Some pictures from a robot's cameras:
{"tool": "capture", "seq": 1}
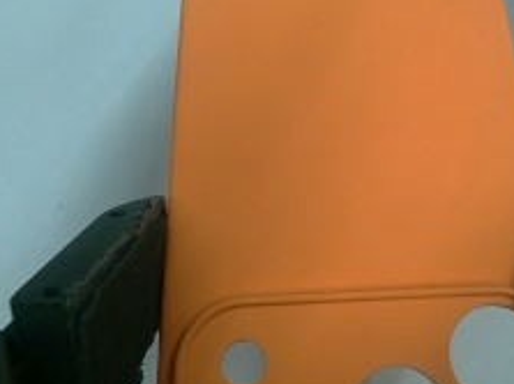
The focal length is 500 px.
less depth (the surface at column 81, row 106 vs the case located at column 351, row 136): The case located at column 351, row 136.
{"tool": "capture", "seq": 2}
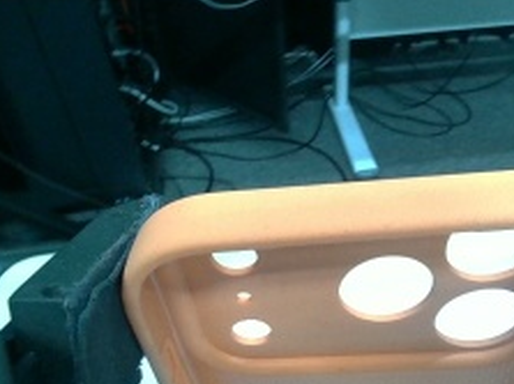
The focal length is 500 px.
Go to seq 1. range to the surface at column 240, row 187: 8.9 cm.
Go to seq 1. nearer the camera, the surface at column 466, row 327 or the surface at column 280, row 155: The surface at column 280, row 155.
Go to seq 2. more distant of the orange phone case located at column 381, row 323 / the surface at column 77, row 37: The surface at column 77, row 37.
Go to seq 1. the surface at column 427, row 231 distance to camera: 8.2 cm.
